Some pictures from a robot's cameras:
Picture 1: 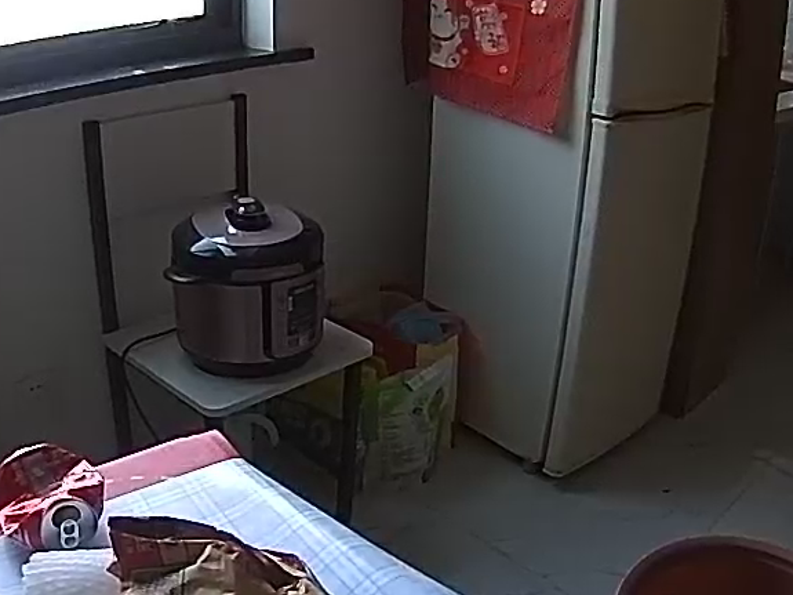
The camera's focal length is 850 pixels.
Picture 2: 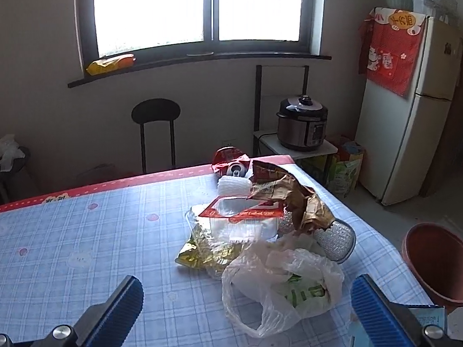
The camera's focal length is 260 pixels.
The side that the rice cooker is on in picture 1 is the left.
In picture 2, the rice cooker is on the right.
